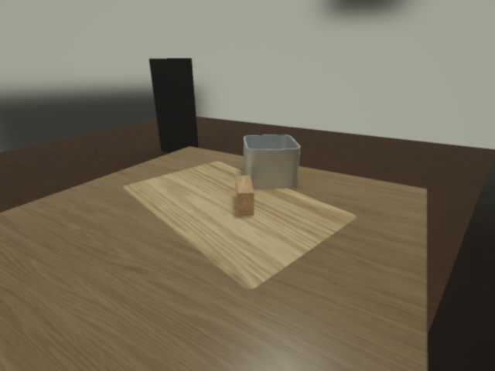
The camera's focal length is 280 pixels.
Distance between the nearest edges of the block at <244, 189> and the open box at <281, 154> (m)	0.043
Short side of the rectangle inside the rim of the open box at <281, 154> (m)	0.142
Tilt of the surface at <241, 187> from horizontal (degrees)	0
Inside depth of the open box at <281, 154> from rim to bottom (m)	0.110
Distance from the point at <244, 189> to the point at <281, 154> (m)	0.172
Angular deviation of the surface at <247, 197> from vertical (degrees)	1
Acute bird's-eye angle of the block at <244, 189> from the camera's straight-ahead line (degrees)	5
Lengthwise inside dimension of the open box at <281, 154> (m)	0.158
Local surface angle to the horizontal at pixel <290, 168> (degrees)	90
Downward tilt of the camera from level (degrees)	24
